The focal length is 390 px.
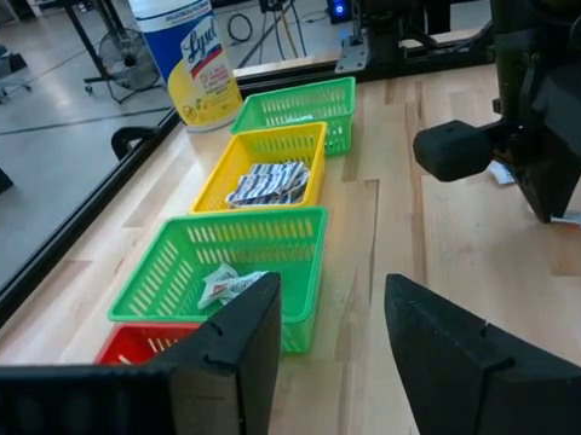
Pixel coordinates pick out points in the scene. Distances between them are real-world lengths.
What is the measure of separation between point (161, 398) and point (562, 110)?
27.7 cm

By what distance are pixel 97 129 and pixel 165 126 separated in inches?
129.20

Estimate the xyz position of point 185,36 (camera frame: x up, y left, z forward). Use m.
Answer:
(0.262, 0.151, 0.571)

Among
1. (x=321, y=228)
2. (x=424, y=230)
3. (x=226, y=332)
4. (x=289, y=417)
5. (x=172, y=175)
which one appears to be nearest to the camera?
(x=226, y=332)

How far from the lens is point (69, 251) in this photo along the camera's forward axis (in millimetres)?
472

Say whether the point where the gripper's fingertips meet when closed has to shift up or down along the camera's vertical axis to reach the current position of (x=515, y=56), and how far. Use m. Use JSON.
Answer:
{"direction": "up", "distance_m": 0.128}

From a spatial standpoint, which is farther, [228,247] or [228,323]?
[228,247]

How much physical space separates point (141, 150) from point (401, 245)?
1.476ft

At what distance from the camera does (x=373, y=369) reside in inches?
10.48

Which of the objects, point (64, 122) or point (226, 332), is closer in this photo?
point (226, 332)

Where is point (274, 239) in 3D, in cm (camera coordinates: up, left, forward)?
(-2.0, 1.4, 34.9)

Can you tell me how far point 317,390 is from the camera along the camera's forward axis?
0.265 meters

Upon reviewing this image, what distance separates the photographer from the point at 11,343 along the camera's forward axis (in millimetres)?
373

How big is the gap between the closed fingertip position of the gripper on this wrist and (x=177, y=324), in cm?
18.6

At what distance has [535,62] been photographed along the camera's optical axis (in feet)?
0.805

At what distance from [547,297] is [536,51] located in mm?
168

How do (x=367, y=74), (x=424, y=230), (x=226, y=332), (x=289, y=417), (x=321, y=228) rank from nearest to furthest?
(x=226, y=332) → (x=289, y=417) → (x=321, y=228) → (x=424, y=230) → (x=367, y=74)

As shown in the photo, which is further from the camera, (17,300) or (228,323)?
(17,300)

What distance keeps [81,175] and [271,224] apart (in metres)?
2.946

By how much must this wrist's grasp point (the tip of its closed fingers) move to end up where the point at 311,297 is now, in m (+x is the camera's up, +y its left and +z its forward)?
(-0.032, -0.001, 0.147)

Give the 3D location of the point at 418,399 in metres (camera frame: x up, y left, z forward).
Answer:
(-0.039, -0.027, 0.082)

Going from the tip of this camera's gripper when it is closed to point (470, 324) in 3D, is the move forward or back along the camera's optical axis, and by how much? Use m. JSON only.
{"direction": "back", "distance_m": 0.036}

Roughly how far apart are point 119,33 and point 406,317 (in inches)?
165.32

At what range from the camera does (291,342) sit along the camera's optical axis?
272 millimetres

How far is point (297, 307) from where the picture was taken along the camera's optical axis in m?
0.320

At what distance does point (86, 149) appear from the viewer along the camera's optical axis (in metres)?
3.227

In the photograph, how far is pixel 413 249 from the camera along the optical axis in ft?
1.119
